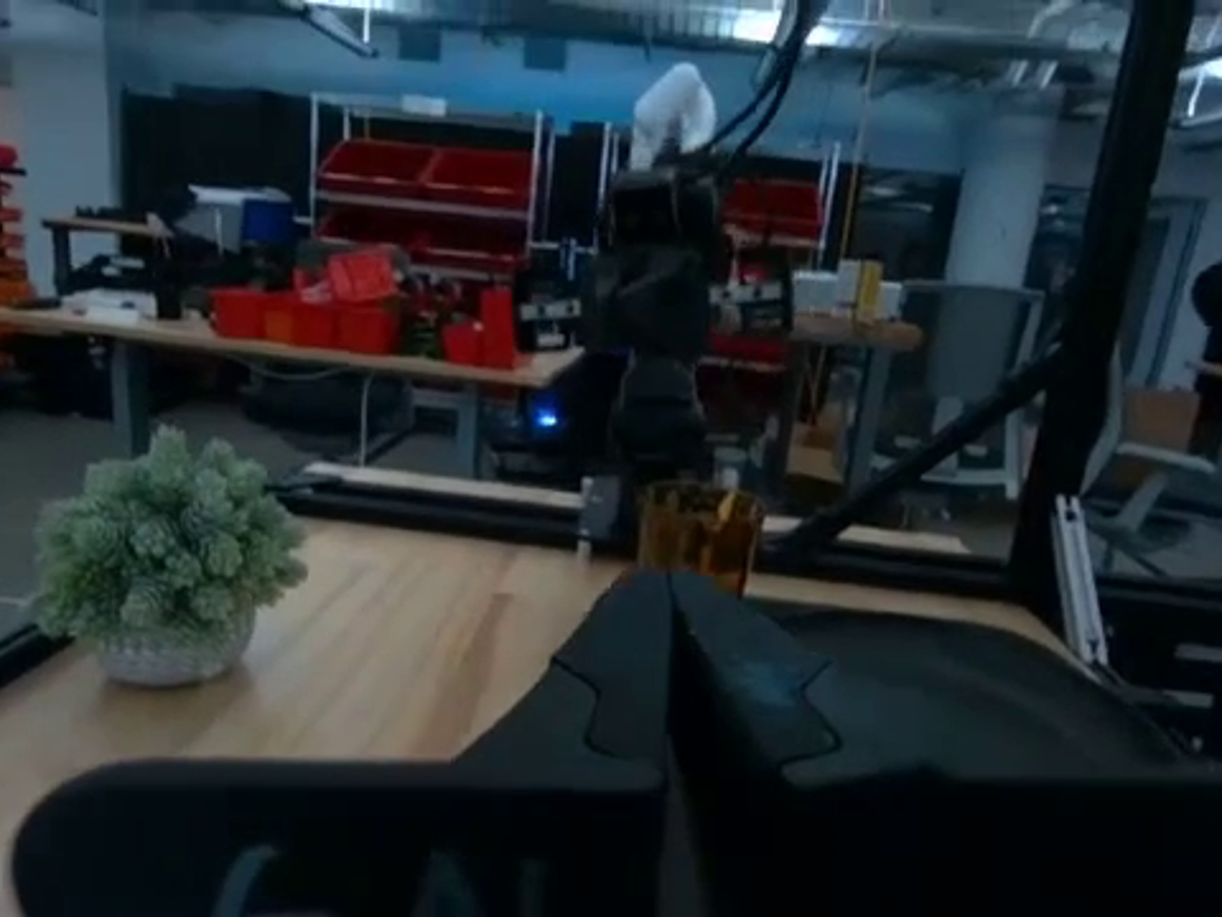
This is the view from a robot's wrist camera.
The depth of the small potted succulent located at column 166, row 548 is 17.3 inches.
Measured across, the small potted succulent located at column 166, row 548 comes to 4.7 inches.
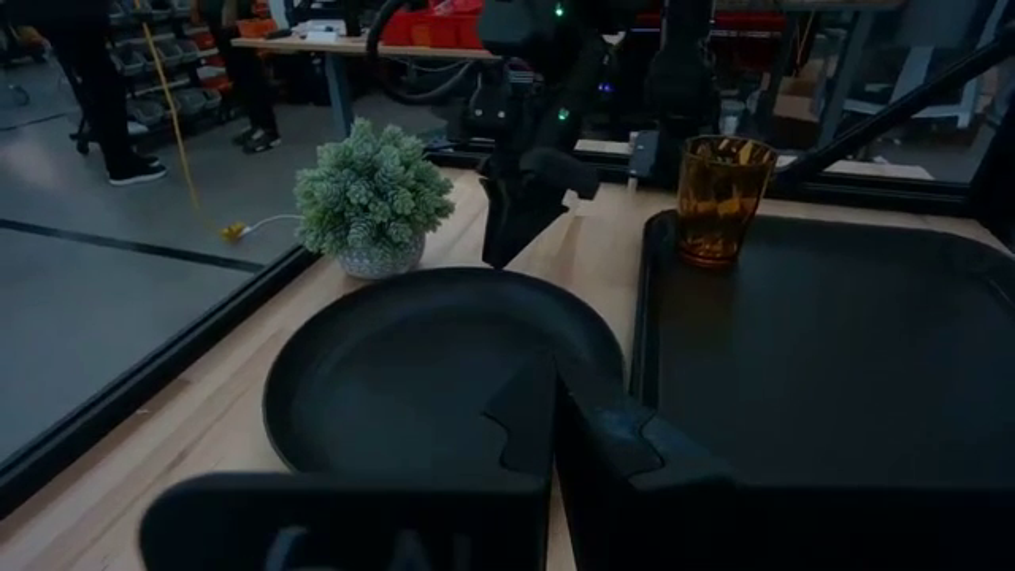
The depth of the small potted succulent located at column 371, row 195 is 17.2 inches.
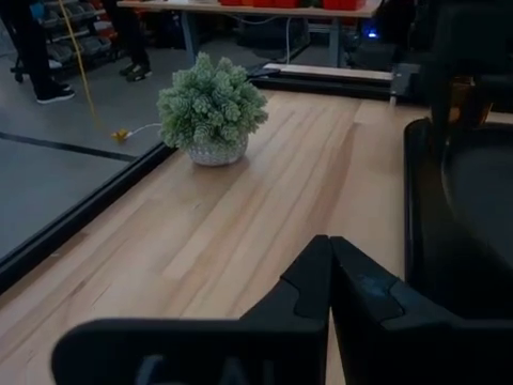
The depth of the small potted succulent located at column 212, row 103 is 16.8 inches.
